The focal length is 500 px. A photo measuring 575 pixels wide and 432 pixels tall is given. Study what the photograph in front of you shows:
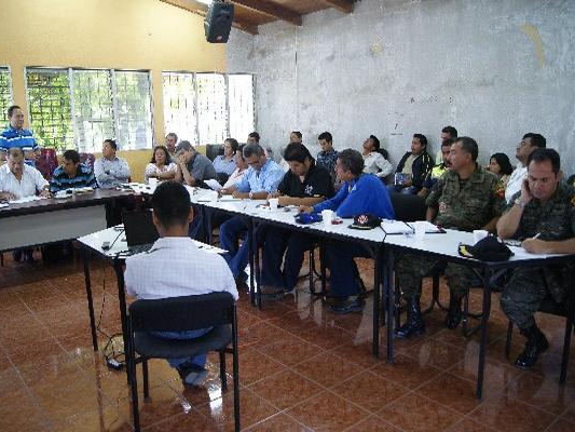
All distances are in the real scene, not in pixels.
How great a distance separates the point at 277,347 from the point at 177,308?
147 cm

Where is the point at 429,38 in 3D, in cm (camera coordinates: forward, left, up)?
(669, -190, 237)

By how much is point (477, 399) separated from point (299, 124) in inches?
273

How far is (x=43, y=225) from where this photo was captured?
16.0 feet

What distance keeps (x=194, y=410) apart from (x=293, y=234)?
5.90 ft

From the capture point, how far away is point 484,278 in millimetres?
2536

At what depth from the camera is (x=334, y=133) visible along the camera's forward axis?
8.29m

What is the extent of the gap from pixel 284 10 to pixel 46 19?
372cm

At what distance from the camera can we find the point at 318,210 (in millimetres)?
4017

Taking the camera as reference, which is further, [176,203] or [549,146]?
[549,146]

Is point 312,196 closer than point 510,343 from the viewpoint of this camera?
No

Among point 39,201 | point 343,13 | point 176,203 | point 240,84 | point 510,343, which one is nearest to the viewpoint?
point 176,203

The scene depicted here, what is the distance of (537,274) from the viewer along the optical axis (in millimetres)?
2825

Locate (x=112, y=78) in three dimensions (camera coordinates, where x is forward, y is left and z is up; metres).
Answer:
(8.22, 2.90, 2.28)

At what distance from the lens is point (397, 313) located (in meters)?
3.59

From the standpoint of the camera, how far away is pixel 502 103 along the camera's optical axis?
237 inches

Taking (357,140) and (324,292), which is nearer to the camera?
(324,292)

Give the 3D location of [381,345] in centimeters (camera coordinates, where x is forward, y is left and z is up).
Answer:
(330, -62, -85)

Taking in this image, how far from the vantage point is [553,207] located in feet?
9.32

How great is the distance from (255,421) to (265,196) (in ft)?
8.40

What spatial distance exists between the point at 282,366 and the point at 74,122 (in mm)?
6466

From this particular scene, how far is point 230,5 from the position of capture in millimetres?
6051

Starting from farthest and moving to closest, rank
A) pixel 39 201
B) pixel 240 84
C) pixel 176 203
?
pixel 240 84, pixel 39 201, pixel 176 203
